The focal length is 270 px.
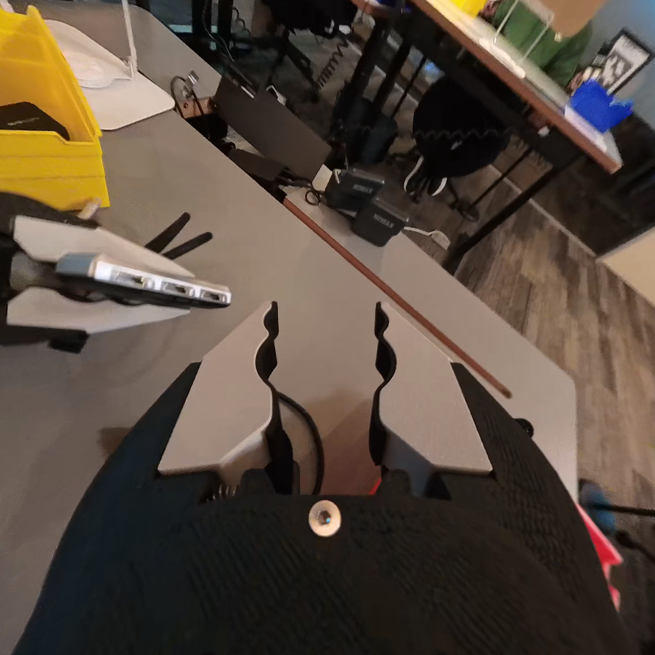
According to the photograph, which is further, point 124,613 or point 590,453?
point 590,453

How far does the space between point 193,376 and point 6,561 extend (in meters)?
0.27

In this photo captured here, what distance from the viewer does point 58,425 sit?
24.3 cm

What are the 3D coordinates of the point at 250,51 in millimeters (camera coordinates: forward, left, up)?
(2023, 566, 2036)

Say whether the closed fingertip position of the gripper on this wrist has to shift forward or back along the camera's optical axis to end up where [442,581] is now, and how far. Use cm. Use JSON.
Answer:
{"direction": "back", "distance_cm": 11.0}

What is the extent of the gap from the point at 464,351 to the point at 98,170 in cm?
57.7

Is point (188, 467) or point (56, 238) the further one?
point (56, 238)

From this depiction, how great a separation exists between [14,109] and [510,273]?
2.61 m

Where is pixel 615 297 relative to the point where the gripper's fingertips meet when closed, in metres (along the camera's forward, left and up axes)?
(2.662, -2.956, 0.296)

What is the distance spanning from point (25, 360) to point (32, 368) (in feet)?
0.04

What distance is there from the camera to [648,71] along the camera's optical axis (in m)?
2.19

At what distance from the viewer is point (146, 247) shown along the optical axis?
346 millimetres

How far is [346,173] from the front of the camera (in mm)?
456

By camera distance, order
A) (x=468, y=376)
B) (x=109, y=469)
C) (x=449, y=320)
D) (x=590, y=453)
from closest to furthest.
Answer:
(x=109, y=469)
(x=468, y=376)
(x=449, y=320)
(x=590, y=453)

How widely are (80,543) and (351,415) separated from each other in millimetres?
323

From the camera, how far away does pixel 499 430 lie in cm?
7.0

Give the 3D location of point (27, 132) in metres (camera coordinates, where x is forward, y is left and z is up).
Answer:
(0.244, 0.267, 0.173)

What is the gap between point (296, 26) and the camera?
181.5 centimetres

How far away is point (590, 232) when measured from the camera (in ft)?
9.99

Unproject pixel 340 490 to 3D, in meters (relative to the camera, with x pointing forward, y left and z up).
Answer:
(0.310, -0.015, -0.184)

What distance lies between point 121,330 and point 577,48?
8.489 ft

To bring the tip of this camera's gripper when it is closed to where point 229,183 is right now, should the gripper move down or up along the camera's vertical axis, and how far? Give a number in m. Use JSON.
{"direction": "up", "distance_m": 0.223}

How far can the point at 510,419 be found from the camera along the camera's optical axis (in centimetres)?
7.3

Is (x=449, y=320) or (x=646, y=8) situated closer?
(x=449, y=320)

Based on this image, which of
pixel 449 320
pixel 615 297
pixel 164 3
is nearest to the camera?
pixel 449 320

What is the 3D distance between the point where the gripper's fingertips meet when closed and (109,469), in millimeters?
113

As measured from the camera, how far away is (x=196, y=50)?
66.59 inches
